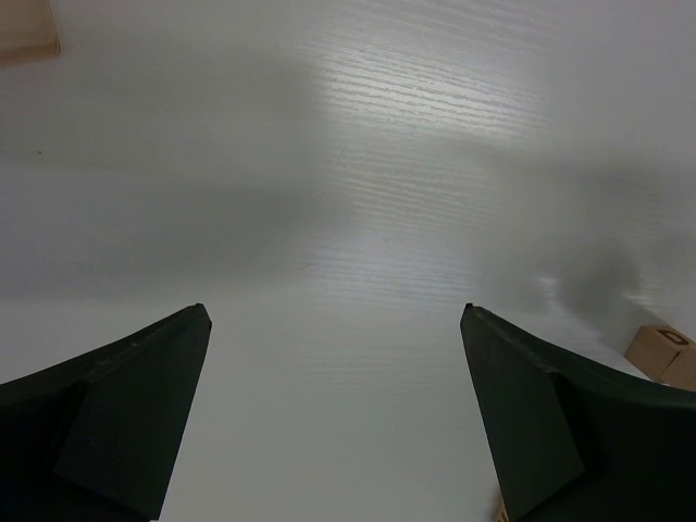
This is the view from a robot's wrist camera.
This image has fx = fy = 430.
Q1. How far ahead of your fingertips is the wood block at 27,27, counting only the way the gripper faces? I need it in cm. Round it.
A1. 8 centimeters

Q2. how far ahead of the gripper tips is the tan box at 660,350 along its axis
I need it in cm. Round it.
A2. 6 centimeters

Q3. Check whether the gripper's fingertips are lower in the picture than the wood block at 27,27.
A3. yes

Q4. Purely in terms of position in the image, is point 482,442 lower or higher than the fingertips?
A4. lower

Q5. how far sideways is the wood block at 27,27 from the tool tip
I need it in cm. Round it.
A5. left: 11 centimeters

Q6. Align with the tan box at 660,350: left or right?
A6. right

